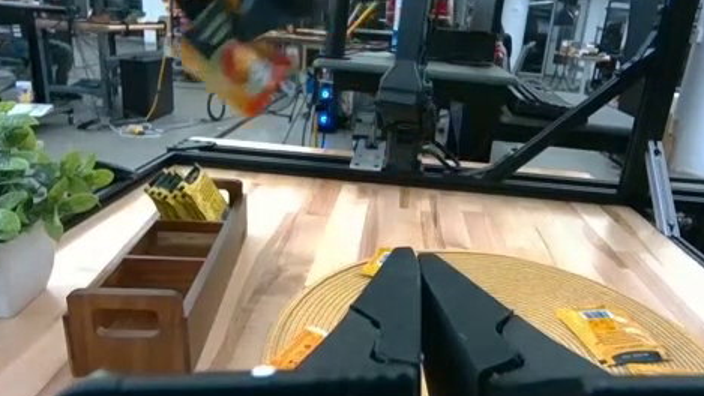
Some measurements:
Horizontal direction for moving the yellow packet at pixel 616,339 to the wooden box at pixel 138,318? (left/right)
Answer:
left
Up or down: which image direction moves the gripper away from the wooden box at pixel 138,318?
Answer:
up
